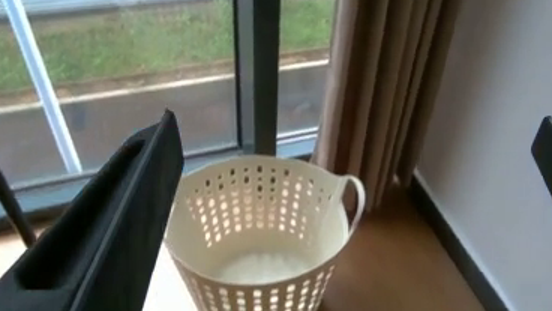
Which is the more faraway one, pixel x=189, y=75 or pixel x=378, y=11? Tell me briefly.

Pixel x=189, y=75 is farther.

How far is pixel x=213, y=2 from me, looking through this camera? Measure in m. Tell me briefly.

It's roughly 1.29m from the lens.

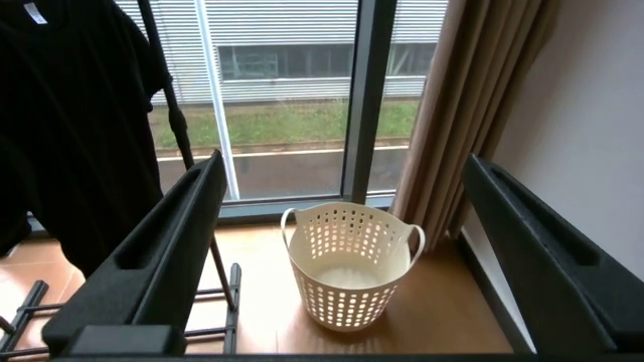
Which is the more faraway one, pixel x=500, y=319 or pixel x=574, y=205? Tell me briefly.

Pixel x=500, y=319 is farther.

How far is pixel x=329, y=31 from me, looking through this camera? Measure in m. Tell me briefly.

It's roughly 1.11m from the lens.

